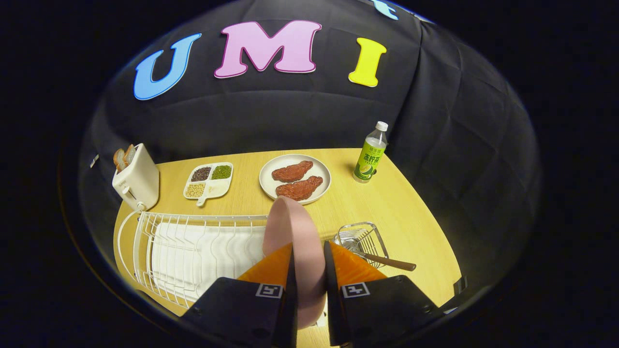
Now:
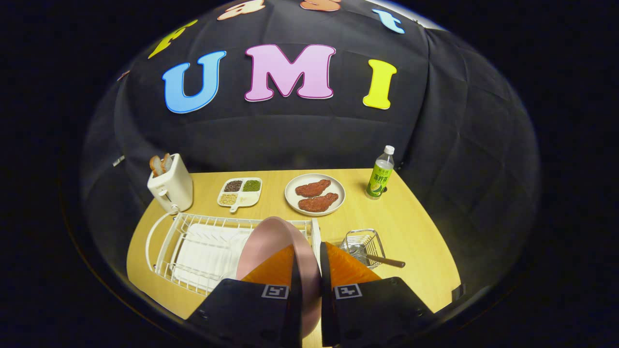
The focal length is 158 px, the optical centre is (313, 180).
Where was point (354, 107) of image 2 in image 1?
[338, 82]
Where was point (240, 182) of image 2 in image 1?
[208, 169]
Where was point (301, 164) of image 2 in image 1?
[278, 145]
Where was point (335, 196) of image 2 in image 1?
[319, 180]
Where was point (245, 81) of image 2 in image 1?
[216, 58]
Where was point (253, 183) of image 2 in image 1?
[223, 169]
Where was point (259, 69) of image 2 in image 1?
[233, 45]
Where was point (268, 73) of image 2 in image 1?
[242, 48]
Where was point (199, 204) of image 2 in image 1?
[165, 199]
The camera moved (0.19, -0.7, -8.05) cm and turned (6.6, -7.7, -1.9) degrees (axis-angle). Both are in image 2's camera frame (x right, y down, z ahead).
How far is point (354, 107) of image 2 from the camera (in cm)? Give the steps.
In image 1: (338, 82)
Lens distortion: too large to triangulate
Depth ≈ 60.6 cm
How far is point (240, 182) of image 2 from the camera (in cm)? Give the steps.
In image 1: (208, 169)
Lens distortion: too large to triangulate
Depth ≈ 56.5 cm
